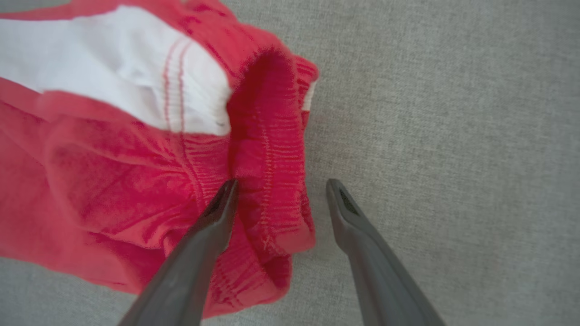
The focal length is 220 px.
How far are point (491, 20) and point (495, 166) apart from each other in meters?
0.071

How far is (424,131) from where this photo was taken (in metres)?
0.100

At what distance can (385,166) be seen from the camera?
0.332ft

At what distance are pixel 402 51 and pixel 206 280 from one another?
12.4 centimetres

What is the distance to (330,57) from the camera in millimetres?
108

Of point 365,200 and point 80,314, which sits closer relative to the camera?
point 365,200

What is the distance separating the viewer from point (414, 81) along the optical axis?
4.02 inches

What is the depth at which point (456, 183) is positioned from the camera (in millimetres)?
97

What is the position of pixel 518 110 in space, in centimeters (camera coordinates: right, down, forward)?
(10.4, -2.3, 9.6)

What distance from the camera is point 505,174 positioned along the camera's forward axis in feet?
0.313

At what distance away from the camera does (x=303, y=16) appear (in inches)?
4.37

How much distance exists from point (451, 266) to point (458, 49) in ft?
0.327

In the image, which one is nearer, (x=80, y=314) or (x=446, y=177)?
(x=446, y=177)

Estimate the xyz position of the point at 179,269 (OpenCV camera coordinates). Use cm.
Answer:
(-3.0, 3.0, 6.1)

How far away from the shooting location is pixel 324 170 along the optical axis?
4.11 inches

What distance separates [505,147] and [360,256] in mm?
86

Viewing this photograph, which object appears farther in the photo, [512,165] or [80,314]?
[80,314]

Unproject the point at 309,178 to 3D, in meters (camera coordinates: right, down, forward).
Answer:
(0.010, 0.008, 0.105)

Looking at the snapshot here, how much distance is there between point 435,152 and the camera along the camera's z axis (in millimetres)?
99

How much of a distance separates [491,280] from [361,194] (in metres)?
0.069

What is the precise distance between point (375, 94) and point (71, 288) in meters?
0.205
